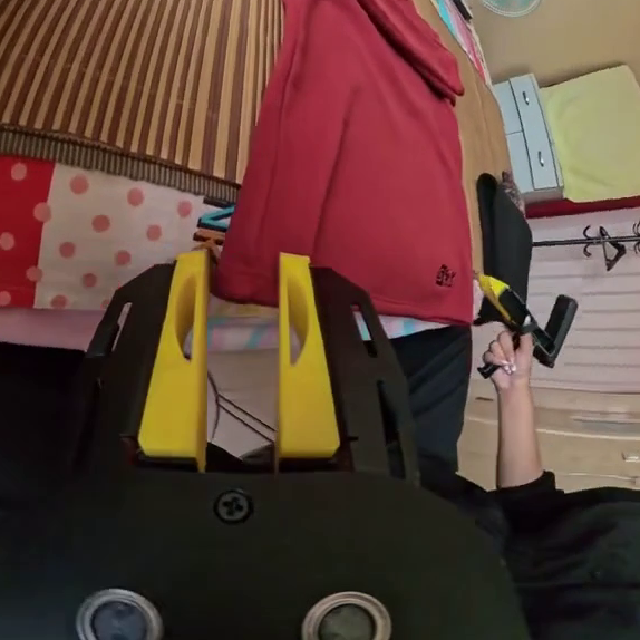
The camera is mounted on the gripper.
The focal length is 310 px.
Prompt: Of the spot at pixel [375, 226] and the spot at pixel [510, 207], which is a longer way from the camera?
Response: spot at pixel [510, 207]

Prompt: How far from the spot at pixel [510, 207] is the spot at pixel [37, 180]? (Unit: centimeters) Leave out the unit.
Response: 117.1

Prompt: In terms of distance from the camera, by what margin does the spot at pixel [381, 162] exceed the spot at pixel [37, 180]? (Unit: centimeters) Leave out the unit.
Response: 25.8

Prompt: Give the depth of the spot at pixel [280, 87] relative to the camera. (Unit: centimeters) Leave out the unit.
Response: 22.3

Prompt: What depth would a depth sensor at the camera report for the spot at pixel [420, 49]? (Unit: centimeters) Leave out the unit.
Response: 46.6

